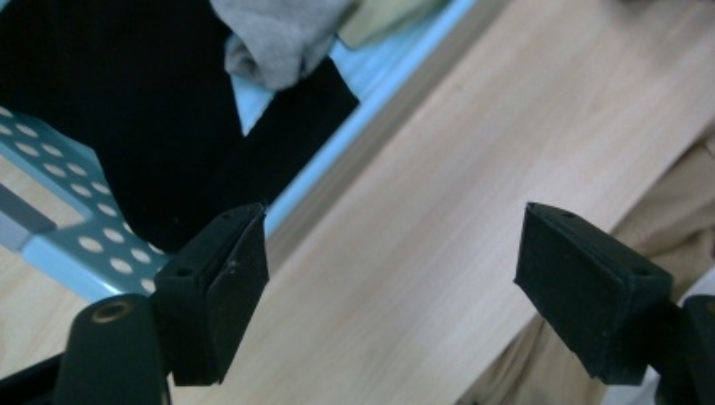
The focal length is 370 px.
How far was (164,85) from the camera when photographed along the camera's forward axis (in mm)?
205

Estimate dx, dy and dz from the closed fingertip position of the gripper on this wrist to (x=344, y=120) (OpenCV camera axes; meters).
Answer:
(-0.016, -0.048, 0.067)

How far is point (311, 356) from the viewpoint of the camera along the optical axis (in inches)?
9.40

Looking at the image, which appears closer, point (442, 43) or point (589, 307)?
point (589, 307)

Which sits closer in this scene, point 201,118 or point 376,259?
point 201,118

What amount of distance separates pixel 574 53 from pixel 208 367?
11.22 inches

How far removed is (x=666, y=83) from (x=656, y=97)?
0.48 inches

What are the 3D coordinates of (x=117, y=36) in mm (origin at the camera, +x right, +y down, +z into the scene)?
(-129, -89, 195)

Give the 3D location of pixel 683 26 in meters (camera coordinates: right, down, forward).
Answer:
(0.231, -0.125, 0.258)

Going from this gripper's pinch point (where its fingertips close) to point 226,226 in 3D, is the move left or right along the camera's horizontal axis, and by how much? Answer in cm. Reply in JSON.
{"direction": "left", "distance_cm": 4.0}

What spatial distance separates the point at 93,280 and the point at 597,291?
16.4 centimetres

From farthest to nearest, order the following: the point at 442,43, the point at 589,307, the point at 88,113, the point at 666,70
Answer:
the point at 666,70 → the point at 442,43 → the point at 88,113 → the point at 589,307

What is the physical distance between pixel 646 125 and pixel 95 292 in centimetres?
34.3

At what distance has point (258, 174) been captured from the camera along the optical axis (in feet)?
0.677

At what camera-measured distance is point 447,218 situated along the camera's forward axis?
9.63 inches

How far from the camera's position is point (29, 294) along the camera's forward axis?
0.213 m

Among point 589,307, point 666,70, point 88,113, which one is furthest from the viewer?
point 666,70

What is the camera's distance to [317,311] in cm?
23.7

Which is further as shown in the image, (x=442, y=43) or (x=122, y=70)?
(x=442, y=43)

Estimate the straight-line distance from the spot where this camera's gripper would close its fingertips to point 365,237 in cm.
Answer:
12.5

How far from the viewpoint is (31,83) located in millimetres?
184

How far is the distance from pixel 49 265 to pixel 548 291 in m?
0.170

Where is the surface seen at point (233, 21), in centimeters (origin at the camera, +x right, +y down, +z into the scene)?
(-6.2, -9.0, 18.1)

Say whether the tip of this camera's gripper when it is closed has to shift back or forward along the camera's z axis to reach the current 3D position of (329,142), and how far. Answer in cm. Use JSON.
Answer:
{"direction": "forward", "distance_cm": 3.4}

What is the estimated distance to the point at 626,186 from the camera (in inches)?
10.30

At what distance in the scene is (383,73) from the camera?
228 millimetres

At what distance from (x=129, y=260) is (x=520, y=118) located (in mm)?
242
